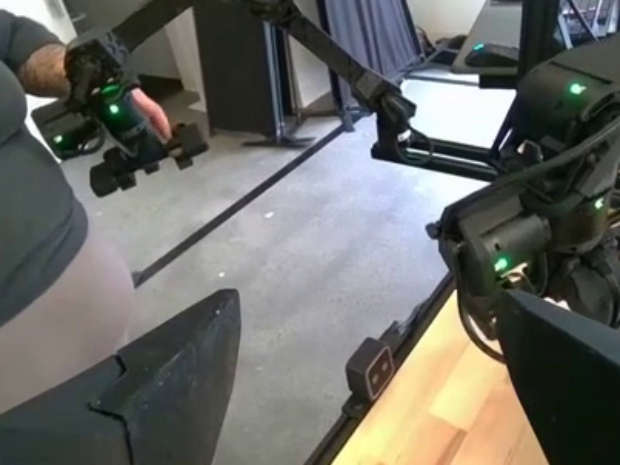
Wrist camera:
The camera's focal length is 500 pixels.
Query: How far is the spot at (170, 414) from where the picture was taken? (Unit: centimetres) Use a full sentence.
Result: The distance from the camera to the spot at (170, 414) is 7.1 cm.
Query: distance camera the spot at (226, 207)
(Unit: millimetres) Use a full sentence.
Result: The camera is separated from the spot at (226, 207) by 2502 mm.
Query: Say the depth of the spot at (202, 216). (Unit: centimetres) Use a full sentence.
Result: From where the picture was taken, the spot at (202, 216) is about 247.3 cm away.
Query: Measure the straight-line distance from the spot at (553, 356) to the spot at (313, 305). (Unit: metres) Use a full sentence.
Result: Going straight from the spot at (553, 356) to the spot at (313, 305) covers 1.781 m.
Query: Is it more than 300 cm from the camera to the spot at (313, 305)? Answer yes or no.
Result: no
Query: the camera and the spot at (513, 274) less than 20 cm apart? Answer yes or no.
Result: no
